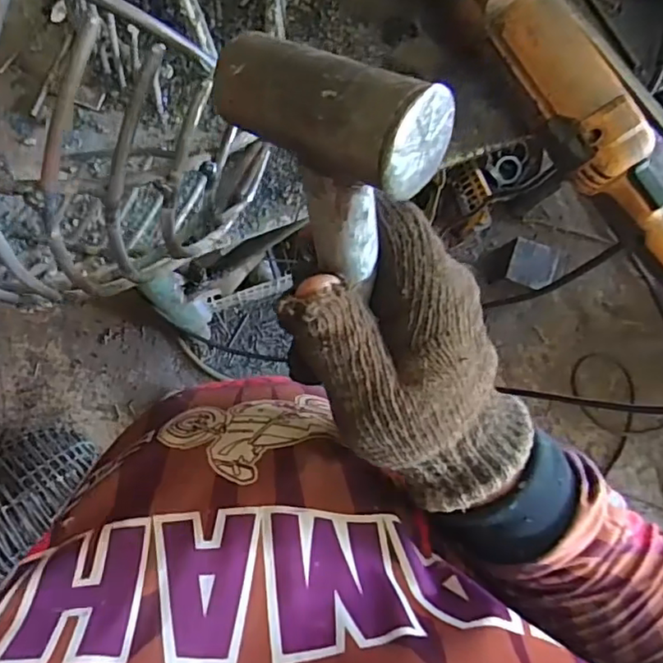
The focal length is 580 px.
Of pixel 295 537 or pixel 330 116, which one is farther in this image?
pixel 295 537

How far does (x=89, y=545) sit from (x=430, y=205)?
1065mm

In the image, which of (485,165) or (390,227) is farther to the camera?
(485,165)

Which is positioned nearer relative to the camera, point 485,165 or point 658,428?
point 485,165

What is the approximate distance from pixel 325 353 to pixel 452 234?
3.804 ft

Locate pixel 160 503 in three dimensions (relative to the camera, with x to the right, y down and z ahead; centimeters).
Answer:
(-8.6, 8.6, 28.5)

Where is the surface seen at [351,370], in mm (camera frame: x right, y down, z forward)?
(7, 15, 223)

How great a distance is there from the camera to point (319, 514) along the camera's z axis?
0.29m

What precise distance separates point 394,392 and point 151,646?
13.6 cm

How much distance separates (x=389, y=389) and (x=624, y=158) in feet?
1.04

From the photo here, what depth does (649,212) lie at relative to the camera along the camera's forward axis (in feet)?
1.47

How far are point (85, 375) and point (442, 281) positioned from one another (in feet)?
4.02

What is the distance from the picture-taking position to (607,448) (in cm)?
137.4

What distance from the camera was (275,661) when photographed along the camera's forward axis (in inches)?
8.68

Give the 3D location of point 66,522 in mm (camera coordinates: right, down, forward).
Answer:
(-136, 98, 286)

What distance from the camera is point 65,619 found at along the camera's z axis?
22.9cm

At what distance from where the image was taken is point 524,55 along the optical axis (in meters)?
0.43

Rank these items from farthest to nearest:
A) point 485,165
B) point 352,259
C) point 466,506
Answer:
point 485,165 > point 466,506 > point 352,259

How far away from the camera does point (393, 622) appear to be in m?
0.23

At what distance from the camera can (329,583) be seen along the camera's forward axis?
258mm

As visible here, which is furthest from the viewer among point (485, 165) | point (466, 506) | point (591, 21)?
point (485, 165)

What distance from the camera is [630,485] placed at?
1.38 metres

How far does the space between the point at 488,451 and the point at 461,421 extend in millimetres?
29
